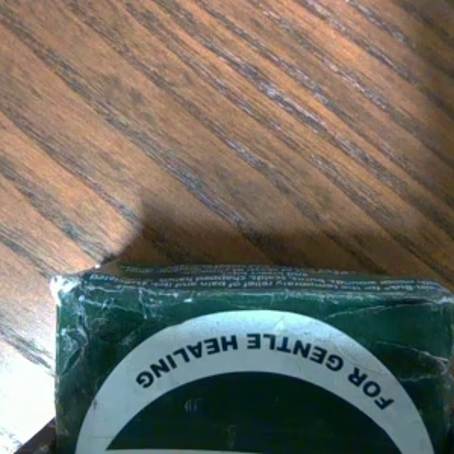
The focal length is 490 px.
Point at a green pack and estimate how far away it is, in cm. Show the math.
Pixel: (256, 379)
Opposite edges: (56, 404), (450, 404)
Size in pixels = 450 - 56 = 394 px
Actual size ~ 5.9 cm
Depth = focal length * actual size / size in pixels = 490 * 5.9 / 394 = 7.3 cm
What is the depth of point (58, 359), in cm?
7.5
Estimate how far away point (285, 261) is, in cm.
9.5
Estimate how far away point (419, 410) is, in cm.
7.2
